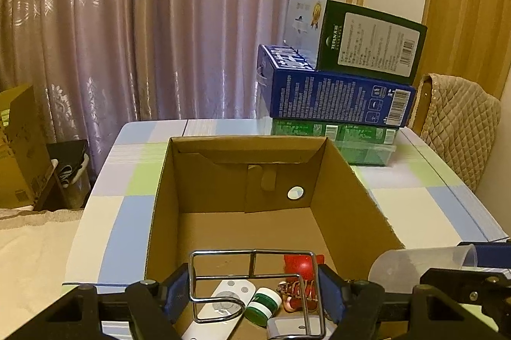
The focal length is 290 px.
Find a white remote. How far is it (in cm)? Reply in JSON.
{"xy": [213, 324], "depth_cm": 28.0}
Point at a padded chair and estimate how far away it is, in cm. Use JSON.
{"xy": [459, 125], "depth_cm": 71.7}
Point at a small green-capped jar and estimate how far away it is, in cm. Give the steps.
Location: (263, 303)
Edges: (251, 299), (275, 314)
Apparent size = √((275 - 251)² + (314 - 299)²) = 28 px
Physical size ≈ 3.1 cm
Depth = focal length · physical size / apparent size = 290 · 3.1 / 28 = 32.1 cm
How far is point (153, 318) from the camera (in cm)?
7.4
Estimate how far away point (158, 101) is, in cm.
138.4
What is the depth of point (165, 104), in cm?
140.7
